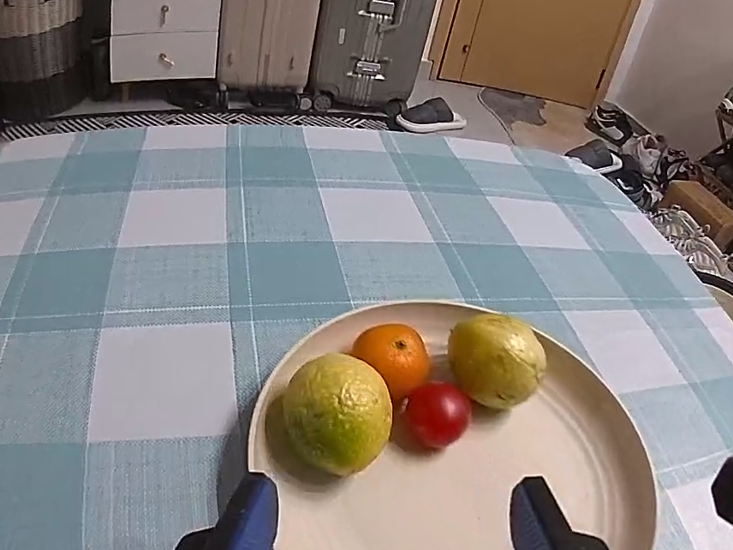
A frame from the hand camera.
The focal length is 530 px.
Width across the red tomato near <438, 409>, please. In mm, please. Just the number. 30
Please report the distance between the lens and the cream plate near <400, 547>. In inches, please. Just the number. 8.4
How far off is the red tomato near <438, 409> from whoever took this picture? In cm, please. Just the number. 23.8
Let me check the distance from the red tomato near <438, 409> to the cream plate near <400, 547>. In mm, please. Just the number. 65
